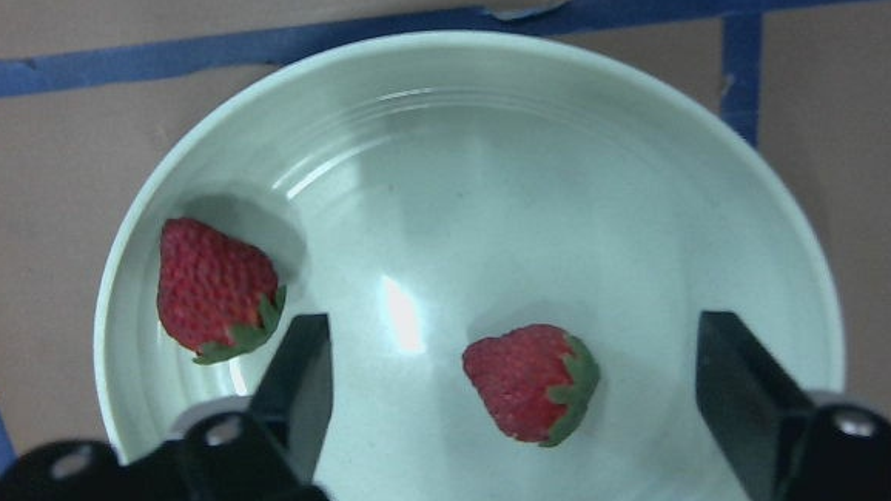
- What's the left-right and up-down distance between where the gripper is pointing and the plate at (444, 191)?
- left by 1.7 cm, then up by 2.5 cm
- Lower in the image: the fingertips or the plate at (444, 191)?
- the fingertips
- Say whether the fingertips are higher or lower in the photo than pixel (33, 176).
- lower
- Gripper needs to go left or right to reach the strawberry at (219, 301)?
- left
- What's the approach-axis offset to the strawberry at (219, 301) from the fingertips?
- about 2.5 cm
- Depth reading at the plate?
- about 19.3 cm
